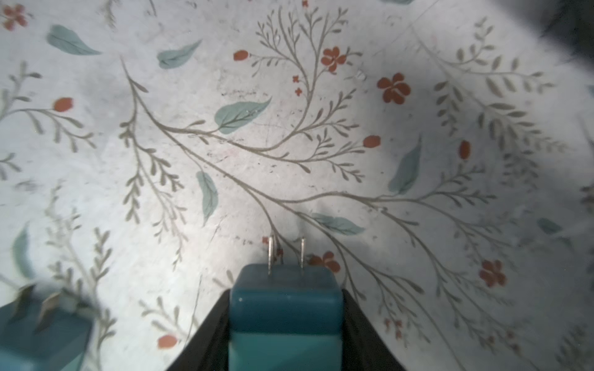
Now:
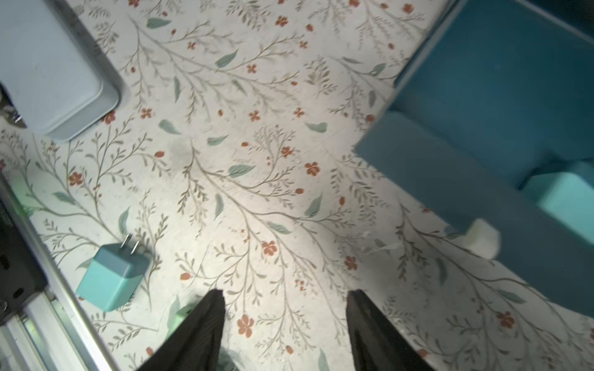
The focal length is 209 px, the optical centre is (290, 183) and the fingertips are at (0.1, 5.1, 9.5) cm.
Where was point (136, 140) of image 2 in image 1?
[8, 80]
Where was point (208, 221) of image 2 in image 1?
[192, 229]
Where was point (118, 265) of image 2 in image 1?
out of view
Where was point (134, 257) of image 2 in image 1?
[47, 334]
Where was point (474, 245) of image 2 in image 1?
out of view
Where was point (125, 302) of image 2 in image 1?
out of view
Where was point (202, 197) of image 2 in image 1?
[171, 183]
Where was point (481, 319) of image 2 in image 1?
out of view
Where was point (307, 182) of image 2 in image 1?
[387, 120]
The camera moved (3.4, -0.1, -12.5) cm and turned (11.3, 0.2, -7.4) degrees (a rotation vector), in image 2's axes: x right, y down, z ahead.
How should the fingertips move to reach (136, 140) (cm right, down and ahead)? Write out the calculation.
Same point in image 1: (8, 80)
Lens distortion: small
With the camera's turn undone = (8, 80) rotated by (-11.3, -0.2, 7.4) degrees = (42, 95)
Disparity in x = 42 - 136 = -94 px
Pixels from centre = 42 - 290 = -248 px
Depth = (focal length * move right - pixels from centre * move ahead) / disparity = (209 * 3.4 - (-248) * (-12.5)) / (-94) = (710.6 - 3100) / (-94) = -2389.4 / (-94) = 25.4 cm
Right of the camera: about -18.8 cm
Down from the camera: about -4.9 cm
Offset = (right, down, depth) - fingertips = (-18.8, -4.9, 25.4) - (0.1, 5.1, 9.5) = (-18.9, -10.0, 15.9) cm
Is that point where the fingertips would close? no
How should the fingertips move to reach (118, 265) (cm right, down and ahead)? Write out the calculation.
Same point in image 1: out of view, so can't triangulate
Depth by eye: about 19.4 cm
Right of the camera: about -16.1 cm
Down from the camera: about 7.2 cm
Offset = (right, down, depth) - fingertips = (-16.1, 7.2, 19.4) - (0.1, 5.1, 9.5) = (-16.2, 2.1, 9.9) cm
Is that point where the fingertips would close? no
